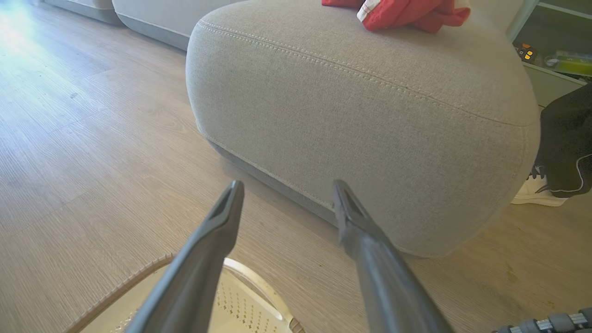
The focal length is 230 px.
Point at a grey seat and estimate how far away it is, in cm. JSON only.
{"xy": [370, 115], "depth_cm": 27.2}
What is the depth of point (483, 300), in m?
0.421
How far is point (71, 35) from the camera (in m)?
1.168
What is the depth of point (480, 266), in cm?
47.5
